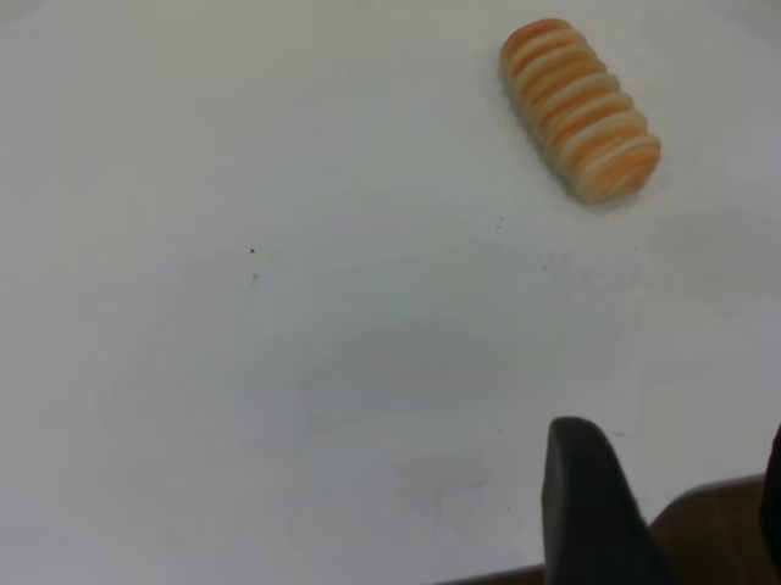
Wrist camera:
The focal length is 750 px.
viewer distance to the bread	0.478 m
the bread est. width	0.062 m
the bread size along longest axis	0.139 m
